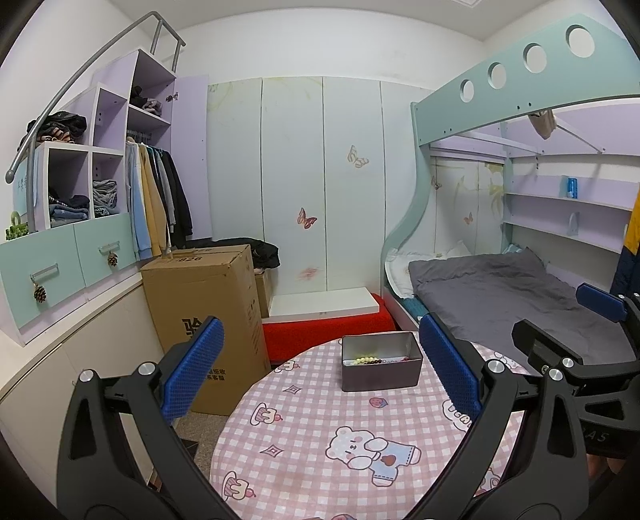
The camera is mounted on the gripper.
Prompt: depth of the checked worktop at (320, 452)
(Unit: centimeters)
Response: roughly 26.1 cm

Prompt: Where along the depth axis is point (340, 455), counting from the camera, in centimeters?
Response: roughly 25.5 cm

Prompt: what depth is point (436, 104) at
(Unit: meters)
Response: roughly 1.144 m

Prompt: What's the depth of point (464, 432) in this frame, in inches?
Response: roughly 9.8 in

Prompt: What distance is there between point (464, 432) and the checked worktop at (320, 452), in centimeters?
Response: roughly 22.0 cm

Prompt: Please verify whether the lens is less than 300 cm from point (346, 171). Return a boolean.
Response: true

